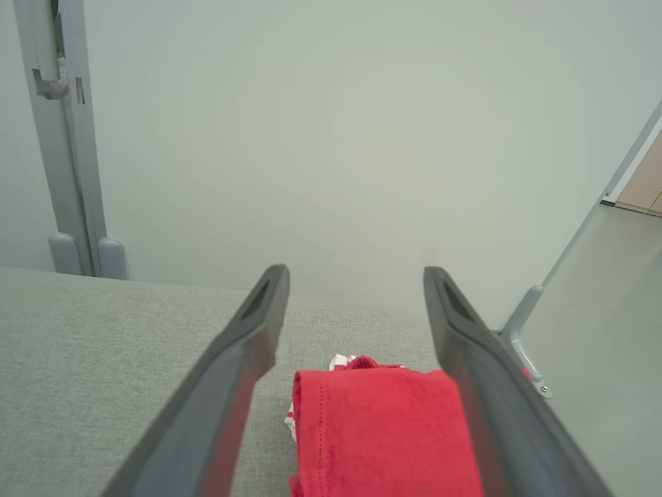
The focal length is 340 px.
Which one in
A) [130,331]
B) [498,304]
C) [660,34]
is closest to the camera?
[130,331]

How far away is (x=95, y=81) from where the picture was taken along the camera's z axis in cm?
48.6

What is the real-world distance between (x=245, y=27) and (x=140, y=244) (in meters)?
0.409

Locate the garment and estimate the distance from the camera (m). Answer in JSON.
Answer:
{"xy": [379, 431], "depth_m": 0.207}

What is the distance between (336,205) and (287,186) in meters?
0.097

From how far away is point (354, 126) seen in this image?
56.6 cm

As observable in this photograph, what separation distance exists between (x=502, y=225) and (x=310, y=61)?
504 millimetres

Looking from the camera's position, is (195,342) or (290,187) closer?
(195,342)

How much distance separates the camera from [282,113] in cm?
54.1

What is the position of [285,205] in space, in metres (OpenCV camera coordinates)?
(-0.082, -0.078, 0.626)

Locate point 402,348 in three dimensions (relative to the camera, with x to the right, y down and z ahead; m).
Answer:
(0.080, 0.112, 0.379)

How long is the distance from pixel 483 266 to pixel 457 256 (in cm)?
7.6

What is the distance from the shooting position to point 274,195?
61.1 centimetres

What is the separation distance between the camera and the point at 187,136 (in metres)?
0.541

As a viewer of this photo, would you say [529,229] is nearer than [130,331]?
No

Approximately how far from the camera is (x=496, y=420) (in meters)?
0.064

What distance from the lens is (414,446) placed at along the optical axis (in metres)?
0.205

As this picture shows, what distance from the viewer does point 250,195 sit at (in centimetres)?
60.7
